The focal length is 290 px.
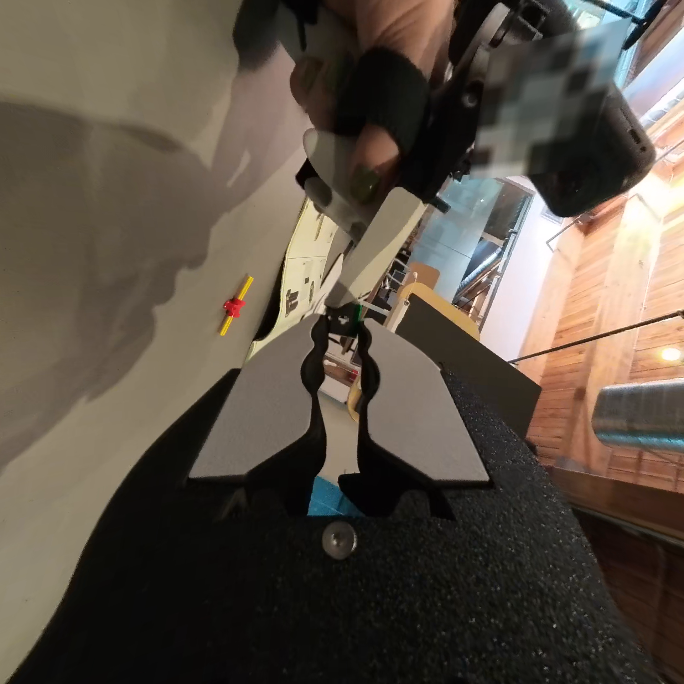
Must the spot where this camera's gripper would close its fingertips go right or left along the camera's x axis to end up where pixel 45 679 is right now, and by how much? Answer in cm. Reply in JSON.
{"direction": "left", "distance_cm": 4.0}

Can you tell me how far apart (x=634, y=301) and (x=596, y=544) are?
8.377 ft

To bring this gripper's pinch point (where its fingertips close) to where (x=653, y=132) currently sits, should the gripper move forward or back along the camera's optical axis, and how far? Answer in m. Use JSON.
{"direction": "forward", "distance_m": 3.478}

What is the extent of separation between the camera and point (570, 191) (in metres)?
0.158

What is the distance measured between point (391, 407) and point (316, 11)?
0.569 ft

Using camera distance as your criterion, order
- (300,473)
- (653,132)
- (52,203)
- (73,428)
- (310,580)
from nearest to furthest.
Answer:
(310,580)
(300,473)
(52,203)
(73,428)
(653,132)

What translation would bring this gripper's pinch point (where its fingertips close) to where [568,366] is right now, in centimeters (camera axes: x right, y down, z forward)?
(300.5, 32.9, 367.2)

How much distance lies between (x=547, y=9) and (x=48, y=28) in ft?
0.554

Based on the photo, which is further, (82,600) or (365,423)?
(365,423)

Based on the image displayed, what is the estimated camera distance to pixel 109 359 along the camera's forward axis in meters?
0.149

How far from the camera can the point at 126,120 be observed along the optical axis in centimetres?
10.2

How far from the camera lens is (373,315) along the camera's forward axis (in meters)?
3.122

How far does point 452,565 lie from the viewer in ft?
0.153

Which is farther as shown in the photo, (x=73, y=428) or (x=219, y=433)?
(x=73, y=428)

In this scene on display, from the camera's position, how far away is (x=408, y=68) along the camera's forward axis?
103 millimetres

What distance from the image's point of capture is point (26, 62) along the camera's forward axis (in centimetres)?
7.4

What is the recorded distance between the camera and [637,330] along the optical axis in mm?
3122

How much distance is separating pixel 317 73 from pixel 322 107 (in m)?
0.014

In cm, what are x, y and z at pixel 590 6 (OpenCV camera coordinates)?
(295.1, -399.4, 341.4)

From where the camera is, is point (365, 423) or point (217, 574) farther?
point (365, 423)

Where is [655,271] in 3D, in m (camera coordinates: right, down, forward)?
(3.577, -0.807, 3.276)

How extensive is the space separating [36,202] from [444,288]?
4959 mm

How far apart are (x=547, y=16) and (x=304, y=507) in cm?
37.2

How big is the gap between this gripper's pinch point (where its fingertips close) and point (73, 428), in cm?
15.0

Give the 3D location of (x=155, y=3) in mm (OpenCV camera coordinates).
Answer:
(-60, -110, 93)

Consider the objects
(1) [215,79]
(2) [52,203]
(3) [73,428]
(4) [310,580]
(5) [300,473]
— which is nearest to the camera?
(4) [310,580]

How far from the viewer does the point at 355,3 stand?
0.116 m
